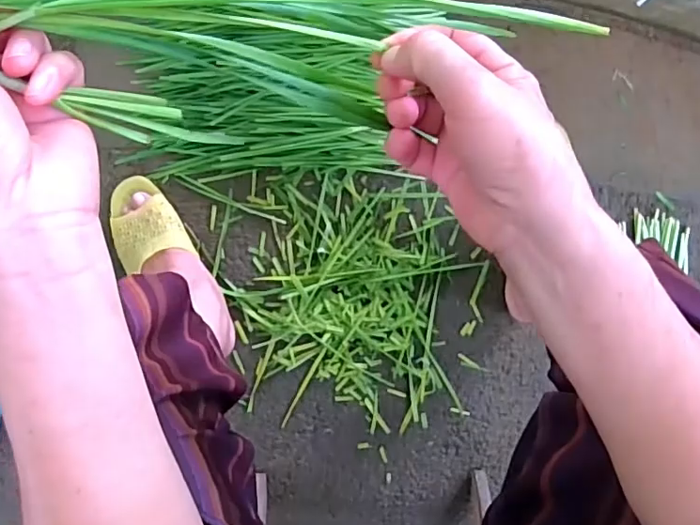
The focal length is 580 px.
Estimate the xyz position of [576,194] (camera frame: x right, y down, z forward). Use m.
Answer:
(0.097, -0.031, 0.235)

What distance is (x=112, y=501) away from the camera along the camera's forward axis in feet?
0.673

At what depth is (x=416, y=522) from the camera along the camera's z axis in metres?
0.791

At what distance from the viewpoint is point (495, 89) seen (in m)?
0.236

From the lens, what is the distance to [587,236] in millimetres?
233

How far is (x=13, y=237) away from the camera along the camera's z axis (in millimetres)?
176

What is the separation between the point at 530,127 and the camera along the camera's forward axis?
23.6 centimetres

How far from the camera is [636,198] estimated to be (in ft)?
2.480

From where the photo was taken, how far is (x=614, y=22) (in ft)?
2.406

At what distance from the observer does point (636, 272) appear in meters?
0.236
